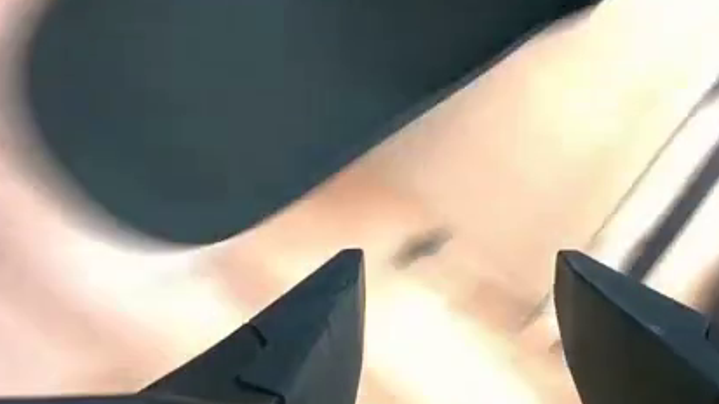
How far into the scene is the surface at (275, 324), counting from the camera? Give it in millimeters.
76
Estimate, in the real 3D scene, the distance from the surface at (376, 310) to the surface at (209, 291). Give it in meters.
0.096
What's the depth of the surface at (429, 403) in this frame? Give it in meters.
0.350
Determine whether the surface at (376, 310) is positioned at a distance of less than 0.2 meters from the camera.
No
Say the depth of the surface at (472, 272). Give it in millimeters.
350
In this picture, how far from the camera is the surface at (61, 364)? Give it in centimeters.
31.5
